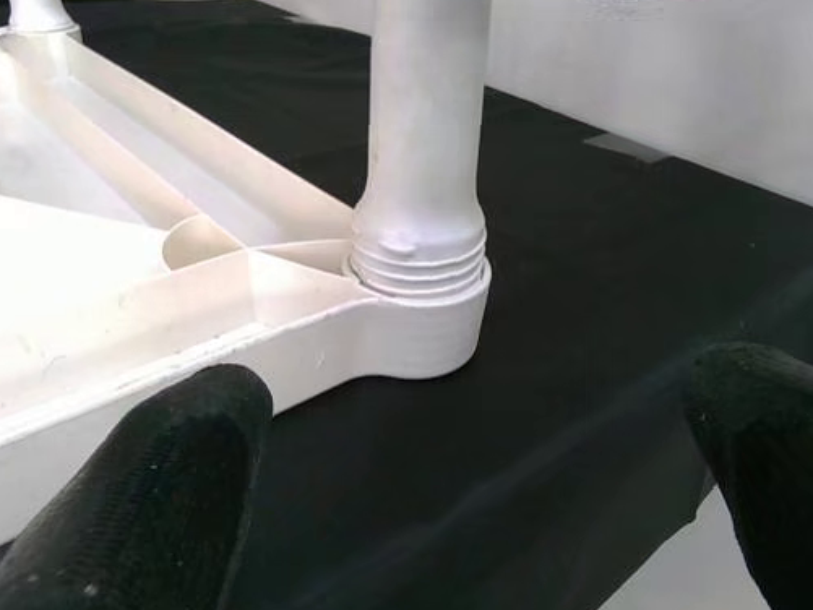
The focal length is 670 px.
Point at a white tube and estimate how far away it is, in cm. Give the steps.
Position in the image: (417, 216)
Opposite edges: (372, 115), (478, 123)
Size in pixels = √((478 − 372)² + (123 − 115)²) = 106 px
Real size ≈ 3.8 cm
Distance from the camera = focal length × real size ÷ size in pixels = 670 × 3.8 ÷ 106 = 24.0 cm
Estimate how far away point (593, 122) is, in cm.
60.5
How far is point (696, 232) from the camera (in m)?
0.420
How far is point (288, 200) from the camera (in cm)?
32.4
